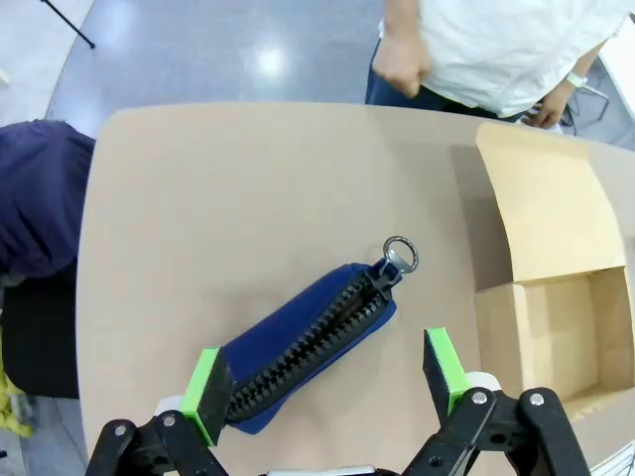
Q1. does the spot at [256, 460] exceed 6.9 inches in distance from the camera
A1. yes

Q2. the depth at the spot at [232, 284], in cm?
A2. Roughly 39.7 centimetres.

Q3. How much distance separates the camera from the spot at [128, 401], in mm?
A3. Depth: 338 millimetres.

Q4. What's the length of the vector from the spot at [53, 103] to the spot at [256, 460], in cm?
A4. Estimated: 167.0 centimetres.

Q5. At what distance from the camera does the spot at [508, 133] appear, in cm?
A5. 45.5 centimetres from the camera.

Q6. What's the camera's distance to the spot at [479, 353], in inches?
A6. 16.8 inches from the camera.

